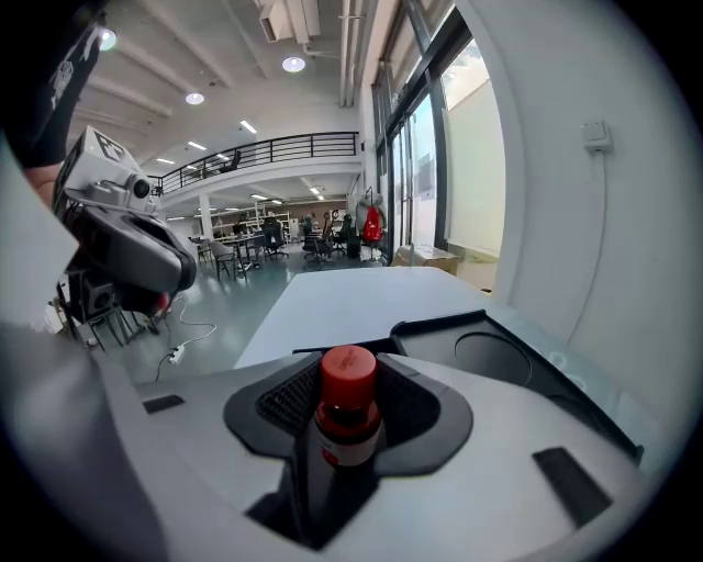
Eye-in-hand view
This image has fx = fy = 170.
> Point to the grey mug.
I can't find the grey mug in this picture.
> Could you check if the spot at column 486, row 191 is closer to the camera than 200 centimeters?
yes
> How far is the spot at column 317, row 212 from where the picture was taken?
It's roughly 584 centimeters from the lens.
